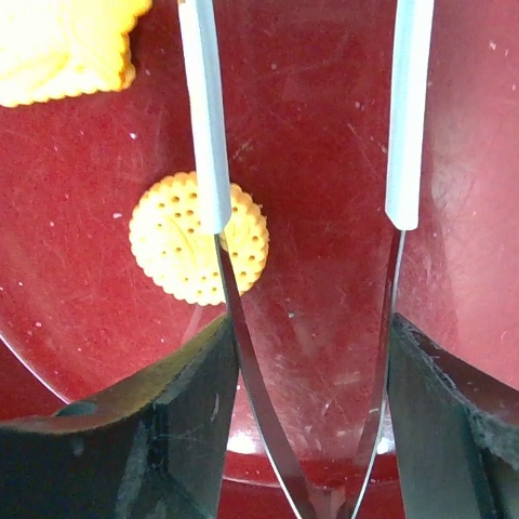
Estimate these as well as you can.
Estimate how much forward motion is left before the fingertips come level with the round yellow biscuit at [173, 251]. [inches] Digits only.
1.0
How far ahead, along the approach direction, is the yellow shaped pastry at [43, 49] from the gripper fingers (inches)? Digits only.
1.7
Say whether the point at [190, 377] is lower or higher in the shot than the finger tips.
lower
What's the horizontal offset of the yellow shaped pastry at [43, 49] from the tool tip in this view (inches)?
left by 2.9
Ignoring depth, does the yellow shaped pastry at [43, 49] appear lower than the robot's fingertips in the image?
no
